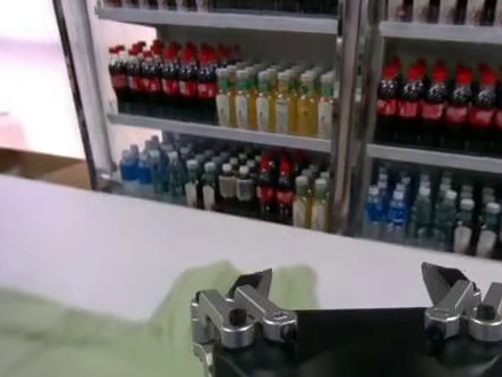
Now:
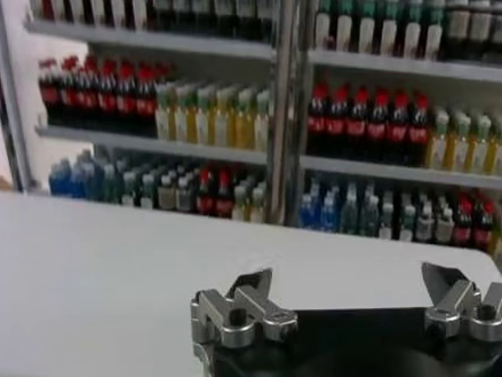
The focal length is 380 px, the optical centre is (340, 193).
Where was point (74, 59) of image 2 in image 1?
[142, 43]
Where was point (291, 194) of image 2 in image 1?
[356, 185]
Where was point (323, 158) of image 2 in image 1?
[393, 146]
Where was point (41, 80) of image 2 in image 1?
[111, 67]
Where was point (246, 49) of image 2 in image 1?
[310, 24]
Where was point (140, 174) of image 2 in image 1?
[202, 161]
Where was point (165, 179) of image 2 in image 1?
[226, 166]
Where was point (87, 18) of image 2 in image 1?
[151, 0]
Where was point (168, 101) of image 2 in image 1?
[229, 84]
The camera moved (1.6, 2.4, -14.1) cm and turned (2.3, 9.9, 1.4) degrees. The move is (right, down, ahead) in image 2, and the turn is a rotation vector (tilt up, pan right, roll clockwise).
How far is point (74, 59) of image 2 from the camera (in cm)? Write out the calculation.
In image 1: (142, 43)
Lens distortion: small
With the camera's turn undone = (142, 43) rotated by (-2.3, -9.9, -1.4) degrees = (49, 50)
Parallax in x = 49 - 74 = -25 px
Pixels from centre = 49 - 340 = -291 px
Depth = (focal length * move right - pixels from centre * move ahead) / parallax = (380 * 1.6 - (-291) * (-14.1)) / (-25) = (608 - 4103.1) / (-25) = -3495.1 / (-25) = 139.8 cm
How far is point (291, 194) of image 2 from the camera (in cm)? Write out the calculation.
In image 1: (356, 185)
Lens distortion: small
With the camera's turn undone = (356, 185) rotated by (-2.3, -9.9, -1.4) degrees = (290, 201)
Parallax in y = 201 - 194 = 7 px, too small to triangulate
Depth ≈ 137.0 cm
